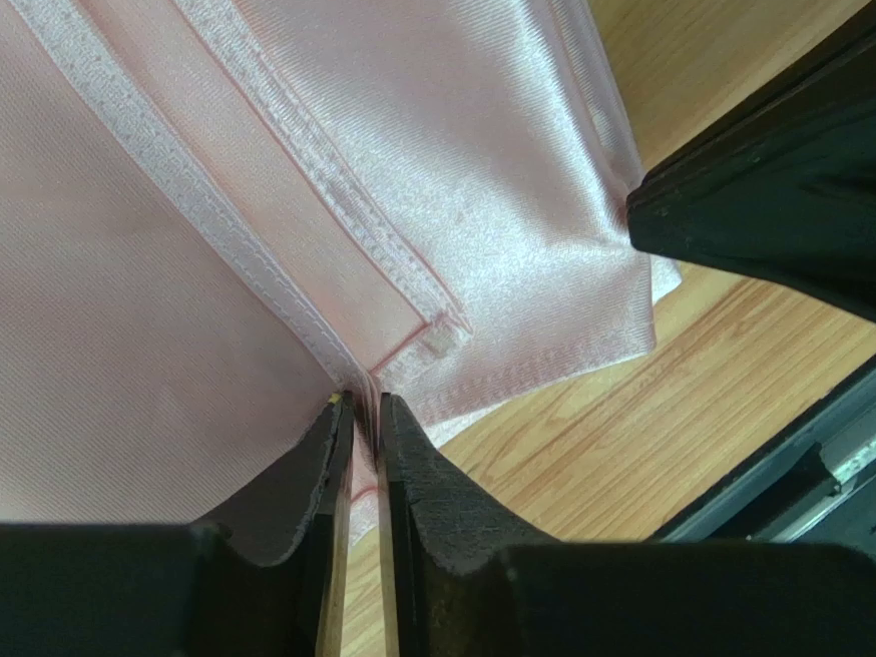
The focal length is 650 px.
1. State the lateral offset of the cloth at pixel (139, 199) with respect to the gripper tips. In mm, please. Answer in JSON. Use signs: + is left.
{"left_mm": 42}
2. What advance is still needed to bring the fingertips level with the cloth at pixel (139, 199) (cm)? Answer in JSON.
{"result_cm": 1.5}
